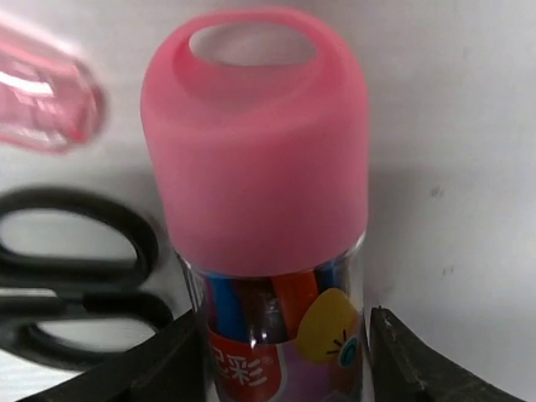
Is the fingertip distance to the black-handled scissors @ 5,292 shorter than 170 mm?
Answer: yes
